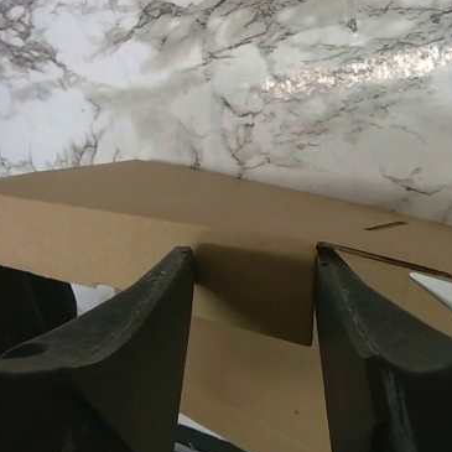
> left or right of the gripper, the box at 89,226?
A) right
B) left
B) left
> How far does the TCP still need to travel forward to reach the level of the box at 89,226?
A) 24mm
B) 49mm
A) 24mm
